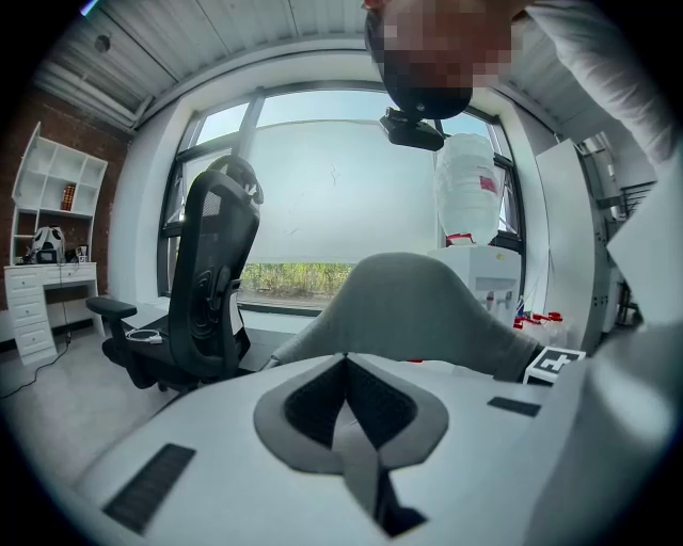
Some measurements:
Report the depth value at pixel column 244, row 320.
923 mm

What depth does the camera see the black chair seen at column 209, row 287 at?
483 mm

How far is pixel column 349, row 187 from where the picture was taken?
1091 mm

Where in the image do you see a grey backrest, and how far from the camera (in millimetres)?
column 411, row 309, 356 mm

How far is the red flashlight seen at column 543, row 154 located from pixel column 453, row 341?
no red flashlight in this image

